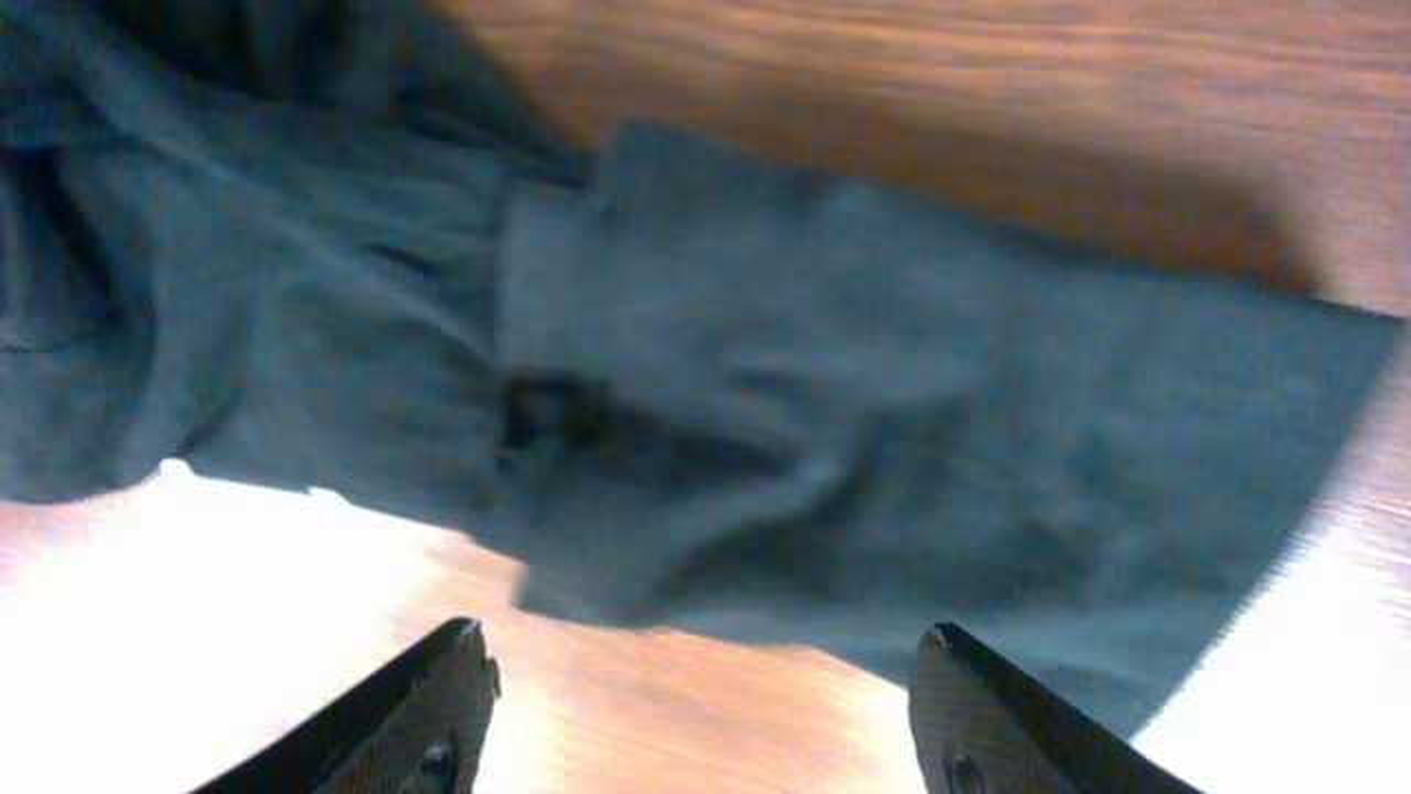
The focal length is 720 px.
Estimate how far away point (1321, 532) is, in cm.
19.1
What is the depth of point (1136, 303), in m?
0.17
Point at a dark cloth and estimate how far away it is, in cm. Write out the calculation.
Position in the image: (949, 420)
Edge pixels: (600, 623), (703, 142)
Size in the image = √((703 − 600)² + (623 − 142)²) = 492 px
Physical size ≈ 13.7 cm
Distance = focal length × physical size ÷ size in the image = 720 × 13.7 ÷ 492 = 20.0 cm
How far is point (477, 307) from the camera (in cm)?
21.1
